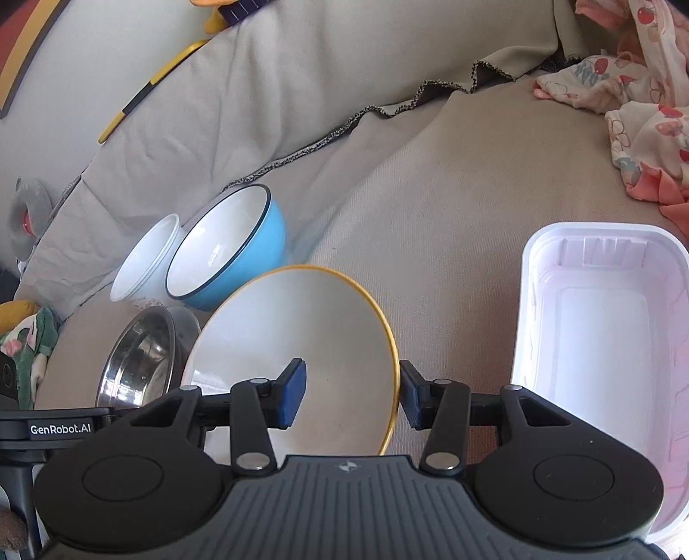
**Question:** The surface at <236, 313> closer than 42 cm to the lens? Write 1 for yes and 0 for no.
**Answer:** 1

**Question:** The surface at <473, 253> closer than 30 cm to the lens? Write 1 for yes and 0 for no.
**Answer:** 1

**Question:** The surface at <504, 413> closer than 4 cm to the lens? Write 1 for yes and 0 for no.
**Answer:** 0

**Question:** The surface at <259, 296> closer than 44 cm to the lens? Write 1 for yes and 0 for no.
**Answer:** 1

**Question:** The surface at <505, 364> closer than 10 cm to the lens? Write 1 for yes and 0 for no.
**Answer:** 0

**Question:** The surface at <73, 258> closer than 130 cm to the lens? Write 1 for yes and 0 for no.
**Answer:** 1

